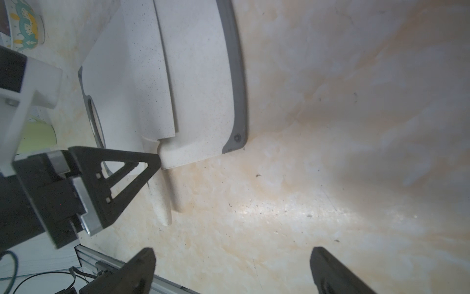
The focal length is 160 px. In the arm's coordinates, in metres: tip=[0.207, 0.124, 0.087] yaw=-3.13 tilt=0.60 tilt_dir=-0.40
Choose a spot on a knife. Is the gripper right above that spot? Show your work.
Knife: pixel (153, 76)
Going straight down, the gripper lands at: (276, 192)
Gap right in the image ≈ -0.165 m
Gap up in the image ≈ 0.109 m
Image right, in the arm's axes = (cos(yaw), sin(yaw)) = (cos(-3.13), sin(-3.13)) = (-1.000, -0.012)
Image up, in the arm's axes = (-sin(yaw), cos(yaw)) = (0.012, -1.000)
Move = gap right × image right + gap up × image up = -0.165 × (-1.000, -0.012) + 0.109 × (0.012, -1.000) = (0.166, -0.107) m
New position = tip + move = (0.207, 0.124) + (0.166, -0.107) = (0.373, 0.017) m
Length of the move = √(0.166² + (-0.107)²) = 0.197 m
Lined up (within 0.02 m)? 0.197 ≥ 0.02, so no
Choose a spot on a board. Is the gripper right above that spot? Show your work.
Board: pixel (200, 76)
Going straight down, the gripper lands at: (276, 192)
Gap right in the image ≈ -0.086 m
Gap up in the image ≈ 0.103 m
Image right, in the arm's axes = (cos(yaw), sin(yaw)) = (cos(-3.13), sin(-3.13)) = (-1.000, -0.012)
Image up, in the arm's axes = (-sin(yaw), cos(yaw)) = (0.012, -1.000)
Move = gap right × image right + gap up × image up = -0.086 × (-1.000, -0.012) + 0.103 × (0.012, -1.000) = (0.087, -0.102) m
New position = tip + move = (0.207, 0.124) + (0.087, -0.102) = (0.294, 0.022) m
Length of the move = √(0.087² + (-0.102)²) = 0.134 m
Lined up (within 0.02 m)? 0.134 ≥ 0.02, so no
